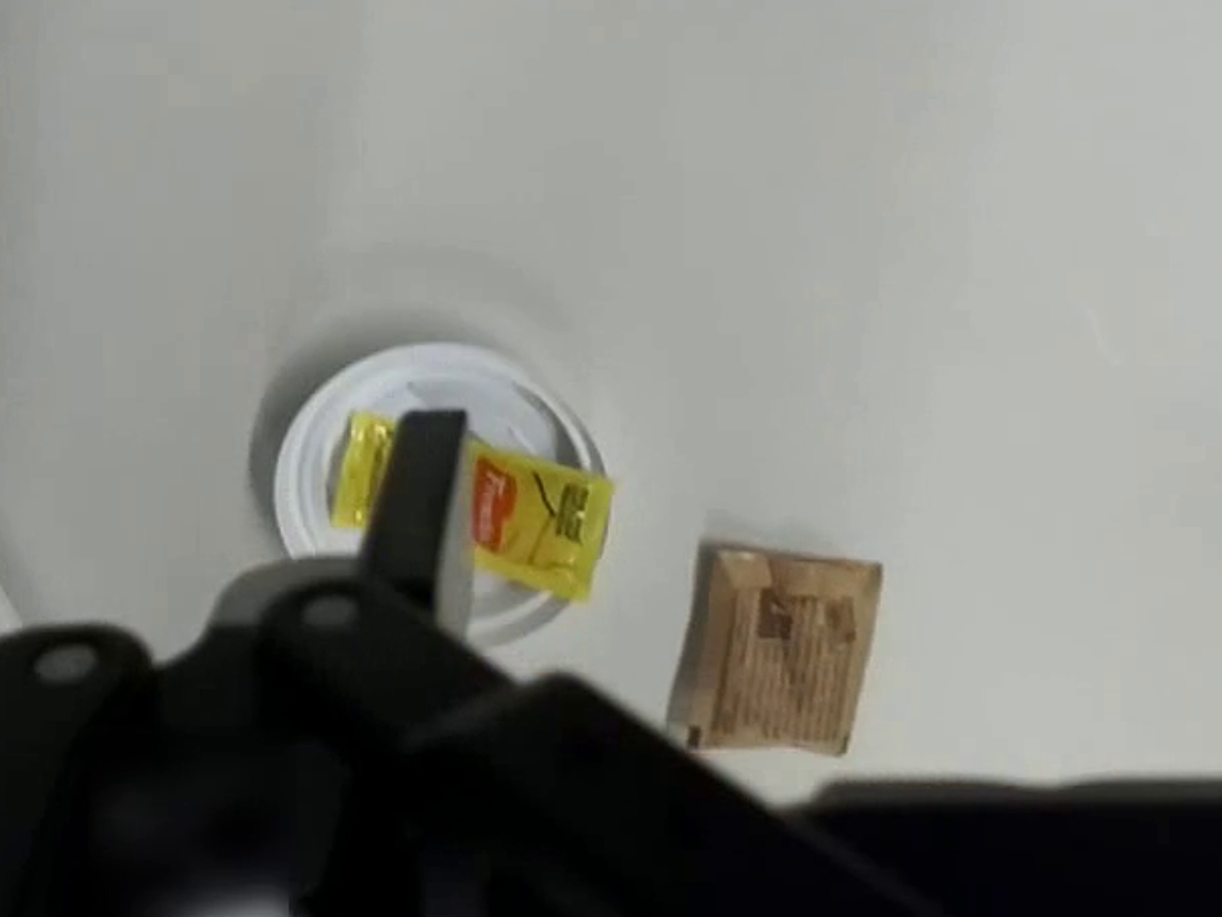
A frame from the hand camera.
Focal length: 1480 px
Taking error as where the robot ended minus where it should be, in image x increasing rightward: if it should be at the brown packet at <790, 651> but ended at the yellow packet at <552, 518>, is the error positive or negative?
negative
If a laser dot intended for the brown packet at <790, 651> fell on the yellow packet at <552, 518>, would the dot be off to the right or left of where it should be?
left
